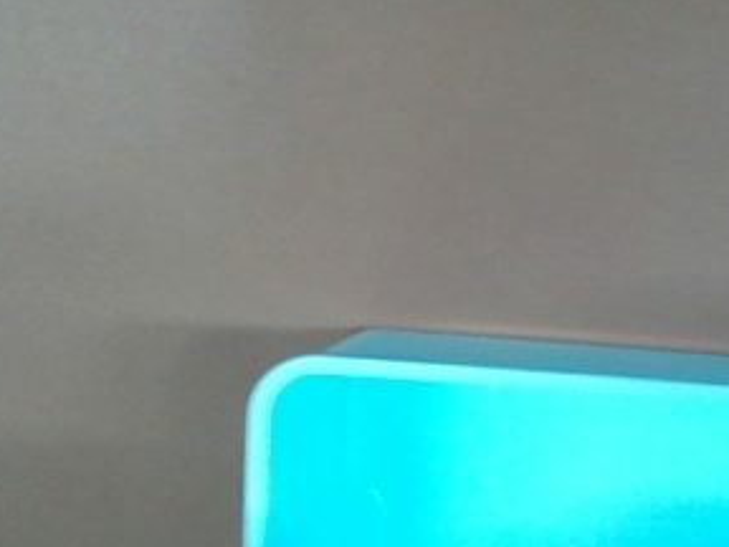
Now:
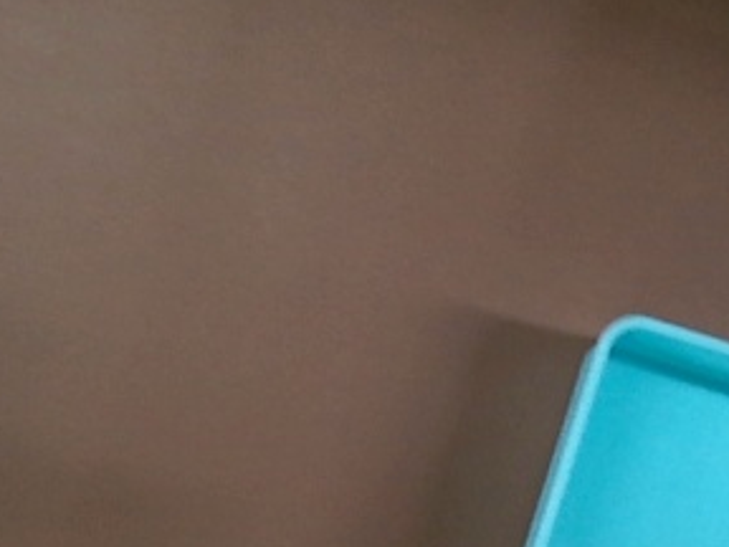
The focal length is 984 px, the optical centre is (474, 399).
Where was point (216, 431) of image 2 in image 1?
out of view
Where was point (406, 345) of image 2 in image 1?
[121, 390]
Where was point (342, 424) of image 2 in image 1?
[65, 516]
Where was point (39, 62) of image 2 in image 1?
out of view
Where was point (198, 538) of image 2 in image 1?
out of view
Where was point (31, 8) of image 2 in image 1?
out of view
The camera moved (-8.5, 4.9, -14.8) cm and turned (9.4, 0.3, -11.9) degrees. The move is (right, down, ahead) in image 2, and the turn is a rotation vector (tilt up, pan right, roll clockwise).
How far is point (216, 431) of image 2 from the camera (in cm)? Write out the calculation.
Match in image 1: out of view, so can't triangulate
Estimated depth ≈ 45.9 cm
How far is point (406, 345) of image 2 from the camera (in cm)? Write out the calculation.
Match in image 1: (121, 390)
Lens distortion: small
Without the rotation = (121, 390) rotated by (-9.4, -0.3, 11.9) degrees = (106, 477)
Shift in x = 106 - 406 = -300 px
Pixels from centre = 106 - 474 = -368 px
Depth = (focal length * move right - pixels from centre * move ahead) / shift = (984 * (-8.5) - (-368) * (-14.8)) / (-300) = (-8364 - 5446.4) / (-300) = -13810.4 / (-300) = 46.0 cm
